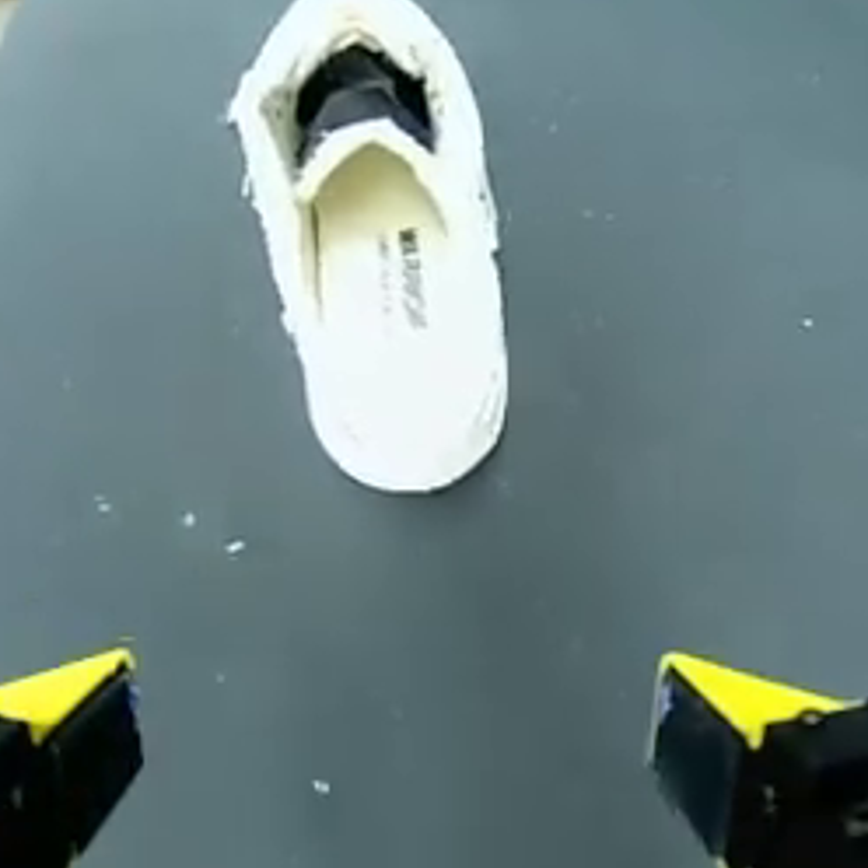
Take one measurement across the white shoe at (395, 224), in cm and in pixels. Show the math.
Physical size ≈ 8.1 cm
Edge pixels: (270, 256), (491, 201)
Apparent size = √((491 - 270)² + (256 - 201)²) = 228 px
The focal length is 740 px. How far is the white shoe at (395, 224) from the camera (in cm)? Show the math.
Depth = focal length × physical size / apparent size = 740 × 8.1 / 228 = 26.3 cm
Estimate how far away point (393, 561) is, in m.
0.273
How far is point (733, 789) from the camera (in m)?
0.071
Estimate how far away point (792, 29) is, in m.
0.386
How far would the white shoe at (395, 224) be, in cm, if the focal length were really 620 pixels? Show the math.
Depth = focal length × physical size / apparent size = 620 × 8.1 / 228 = 22.0 cm
